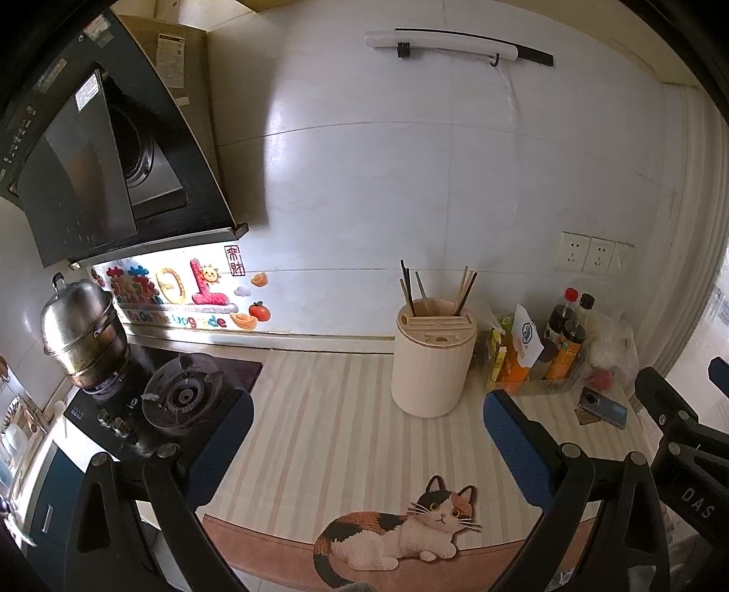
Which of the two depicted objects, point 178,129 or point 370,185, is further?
point 370,185

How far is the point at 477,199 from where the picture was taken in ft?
1.462

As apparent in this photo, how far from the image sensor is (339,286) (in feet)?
1.862

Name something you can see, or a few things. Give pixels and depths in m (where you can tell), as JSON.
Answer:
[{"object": "calico cat", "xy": [401, 535], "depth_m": 0.321}, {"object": "black gas stove", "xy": [182, 396], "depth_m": 0.507}, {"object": "dull steel steamer pot", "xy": [82, 328]}, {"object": "phone", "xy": [603, 410]}, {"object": "utensil holder", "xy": [432, 364], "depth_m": 0.418}, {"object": "counter", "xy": [328, 410], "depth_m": 0.529}]

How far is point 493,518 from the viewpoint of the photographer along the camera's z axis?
32.7 cm

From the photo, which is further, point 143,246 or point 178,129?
point 143,246

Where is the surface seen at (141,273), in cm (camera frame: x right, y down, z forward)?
(-62.0, -9.6, 57.0)

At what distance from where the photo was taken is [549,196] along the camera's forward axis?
419mm

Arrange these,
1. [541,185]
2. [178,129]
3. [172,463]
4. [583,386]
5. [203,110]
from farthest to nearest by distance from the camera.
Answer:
[583,386]
[541,185]
[203,110]
[178,129]
[172,463]

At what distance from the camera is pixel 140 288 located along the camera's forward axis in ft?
1.979

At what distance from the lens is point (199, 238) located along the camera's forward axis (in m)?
0.425

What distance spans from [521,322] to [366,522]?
1.480 ft

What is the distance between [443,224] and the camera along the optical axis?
47.9cm

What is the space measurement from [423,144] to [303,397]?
20.93 inches

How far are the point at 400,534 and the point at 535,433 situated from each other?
389mm

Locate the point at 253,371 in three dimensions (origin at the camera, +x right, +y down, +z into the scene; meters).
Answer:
(-0.274, 0.148, 0.607)

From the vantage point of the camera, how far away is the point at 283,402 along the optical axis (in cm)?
54.2

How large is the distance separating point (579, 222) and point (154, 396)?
3.214 ft
